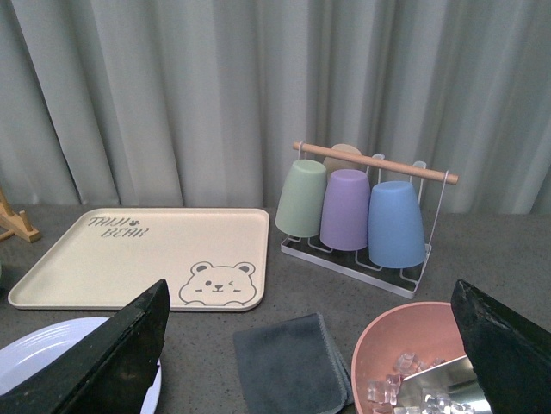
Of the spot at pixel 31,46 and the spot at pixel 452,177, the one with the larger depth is the spot at pixel 31,46.
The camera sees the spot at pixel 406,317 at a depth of 14.2 inches.
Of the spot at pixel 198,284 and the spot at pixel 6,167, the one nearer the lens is the spot at pixel 198,284.
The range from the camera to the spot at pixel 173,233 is 25.9 inches.
